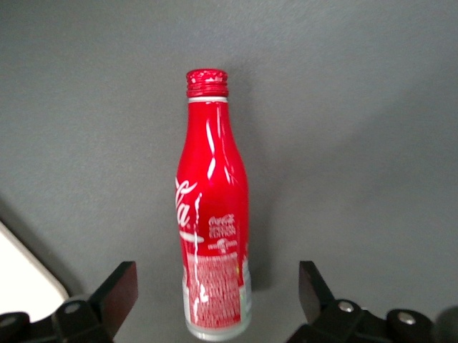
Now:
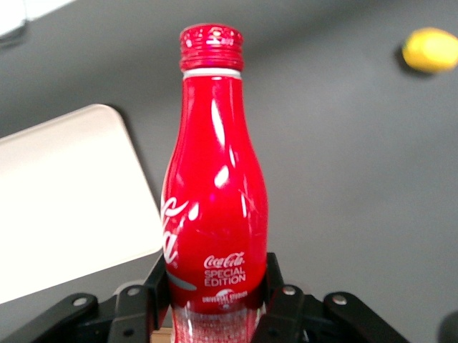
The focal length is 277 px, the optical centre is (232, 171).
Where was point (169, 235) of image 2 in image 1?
moved
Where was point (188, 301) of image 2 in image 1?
moved
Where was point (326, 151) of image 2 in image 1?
[324, 13]
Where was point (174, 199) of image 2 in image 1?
moved
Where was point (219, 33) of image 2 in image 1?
moved
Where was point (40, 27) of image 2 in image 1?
out of view
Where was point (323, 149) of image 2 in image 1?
[314, 11]
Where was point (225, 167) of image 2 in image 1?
moved
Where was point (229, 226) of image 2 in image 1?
moved
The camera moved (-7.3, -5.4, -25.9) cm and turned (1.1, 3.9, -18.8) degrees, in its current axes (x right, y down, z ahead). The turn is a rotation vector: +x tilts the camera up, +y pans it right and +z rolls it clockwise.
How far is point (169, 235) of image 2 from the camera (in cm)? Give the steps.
Same point in image 1: it moved, so can't triangulate
Depth by eye ~ 12.0 cm
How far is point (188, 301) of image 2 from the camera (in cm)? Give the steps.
Same point in image 1: it moved, so can't triangulate
Depth by eye ~ 12.2 cm
